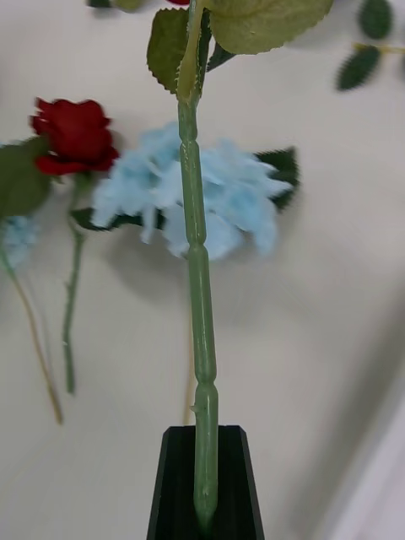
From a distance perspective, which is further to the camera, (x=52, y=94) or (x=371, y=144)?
(x=52, y=94)

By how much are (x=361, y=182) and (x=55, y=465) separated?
0.391m

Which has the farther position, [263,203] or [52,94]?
[52,94]

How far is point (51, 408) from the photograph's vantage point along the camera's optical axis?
337mm

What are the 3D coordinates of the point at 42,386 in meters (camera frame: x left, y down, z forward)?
(0.164, 0.121, 0.346)

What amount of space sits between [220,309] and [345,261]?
0.115m

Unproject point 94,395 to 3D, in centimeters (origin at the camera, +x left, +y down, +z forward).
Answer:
(10.3, 12.2, 32.5)

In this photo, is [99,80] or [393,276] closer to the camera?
[393,276]

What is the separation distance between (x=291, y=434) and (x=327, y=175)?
223mm

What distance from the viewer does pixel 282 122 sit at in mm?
321

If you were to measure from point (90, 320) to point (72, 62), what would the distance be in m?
0.340

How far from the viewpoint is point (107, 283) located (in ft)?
1.136

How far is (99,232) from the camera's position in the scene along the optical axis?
363 mm

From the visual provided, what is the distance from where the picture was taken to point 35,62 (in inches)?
17.91

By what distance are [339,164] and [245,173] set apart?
0.085 metres

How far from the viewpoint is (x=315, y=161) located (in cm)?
30.3

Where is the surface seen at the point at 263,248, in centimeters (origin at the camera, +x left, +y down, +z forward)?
(-5.7, -2.0, 29.2)

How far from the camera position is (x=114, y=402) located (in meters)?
0.317

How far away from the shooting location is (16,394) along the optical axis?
35.4cm

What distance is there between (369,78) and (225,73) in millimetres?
142

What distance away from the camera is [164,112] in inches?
14.46
